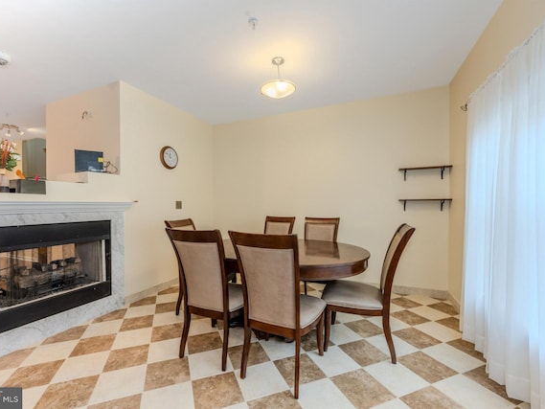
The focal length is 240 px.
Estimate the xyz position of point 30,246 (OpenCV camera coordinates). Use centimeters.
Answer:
(-212, 37, 203)

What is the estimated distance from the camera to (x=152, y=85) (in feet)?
9.38

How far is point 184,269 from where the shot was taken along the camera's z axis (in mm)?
1816

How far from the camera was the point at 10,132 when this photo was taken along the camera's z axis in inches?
166

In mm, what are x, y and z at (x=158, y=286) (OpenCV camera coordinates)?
(-1552, 1113, 3223)

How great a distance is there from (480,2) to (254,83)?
2.00 meters

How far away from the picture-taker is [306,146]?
369 cm

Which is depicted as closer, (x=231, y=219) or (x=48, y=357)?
(x=48, y=357)

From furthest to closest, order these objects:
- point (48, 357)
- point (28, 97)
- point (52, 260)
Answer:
1. point (28, 97)
2. point (52, 260)
3. point (48, 357)

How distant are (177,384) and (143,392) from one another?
8.0 inches

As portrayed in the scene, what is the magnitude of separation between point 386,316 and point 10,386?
8.51ft

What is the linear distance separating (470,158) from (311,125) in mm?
2028

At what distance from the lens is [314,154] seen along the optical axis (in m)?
3.65

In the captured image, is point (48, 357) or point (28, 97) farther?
point (28, 97)

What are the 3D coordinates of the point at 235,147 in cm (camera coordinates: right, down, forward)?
(-66, -99, 418)

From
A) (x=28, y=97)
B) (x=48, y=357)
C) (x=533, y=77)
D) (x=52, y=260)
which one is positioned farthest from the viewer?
(x=28, y=97)

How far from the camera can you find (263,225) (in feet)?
13.0

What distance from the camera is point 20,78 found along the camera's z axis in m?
2.58

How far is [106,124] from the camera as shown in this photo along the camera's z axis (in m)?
2.82

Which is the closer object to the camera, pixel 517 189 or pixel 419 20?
pixel 517 189

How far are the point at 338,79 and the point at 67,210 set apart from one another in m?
3.16

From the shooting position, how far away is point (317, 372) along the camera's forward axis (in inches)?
68.1

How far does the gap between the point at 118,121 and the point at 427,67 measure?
3.44 meters
